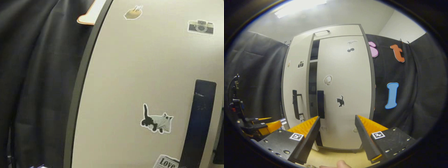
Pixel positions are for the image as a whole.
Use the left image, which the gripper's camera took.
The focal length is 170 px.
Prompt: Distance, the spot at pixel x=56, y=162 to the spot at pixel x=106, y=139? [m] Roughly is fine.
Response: ~0.50 metres.

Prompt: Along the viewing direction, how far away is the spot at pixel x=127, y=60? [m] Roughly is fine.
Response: ~0.31 metres.

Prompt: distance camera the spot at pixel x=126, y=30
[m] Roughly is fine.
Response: ~0.33 metres.

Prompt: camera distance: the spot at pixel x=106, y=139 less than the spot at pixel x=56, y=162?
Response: Yep.

